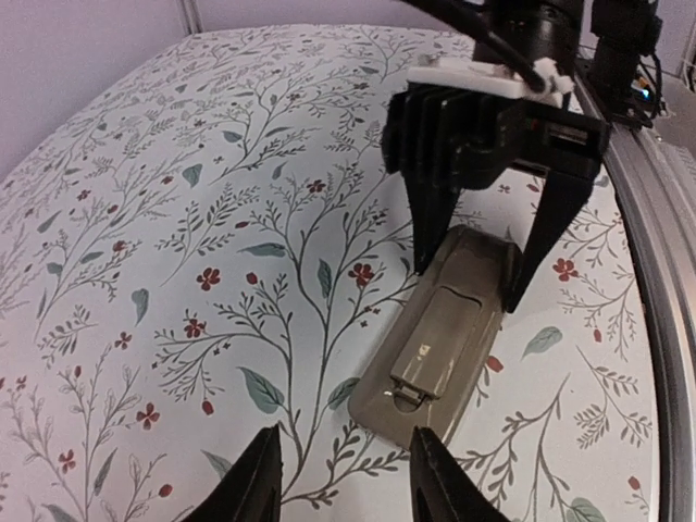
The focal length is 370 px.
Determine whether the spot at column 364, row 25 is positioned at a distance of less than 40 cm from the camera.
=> No
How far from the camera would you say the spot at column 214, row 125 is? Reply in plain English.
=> The spot at column 214, row 125 appears at a camera distance of 35.0 cm.
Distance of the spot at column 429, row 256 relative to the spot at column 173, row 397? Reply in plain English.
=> The Euclidean distance from the spot at column 173, row 397 to the spot at column 429, row 256 measures 16.0 cm.
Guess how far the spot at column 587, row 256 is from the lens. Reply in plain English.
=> The camera sees the spot at column 587, row 256 at a depth of 21.4 cm.
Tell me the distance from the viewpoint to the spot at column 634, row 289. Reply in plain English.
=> Relative to the camera, the spot at column 634, row 289 sits at a depth of 19.3 cm.
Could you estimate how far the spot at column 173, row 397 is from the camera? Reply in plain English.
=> The camera is separated from the spot at column 173, row 397 by 17.4 cm.
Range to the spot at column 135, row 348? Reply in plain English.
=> The distance from the camera to the spot at column 135, row 348 is 19.3 cm.
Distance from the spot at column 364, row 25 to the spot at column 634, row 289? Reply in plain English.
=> The distance separating the spot at column 634, row 289 and the spot at column 364, row 25 is roughly 57.2 cm.
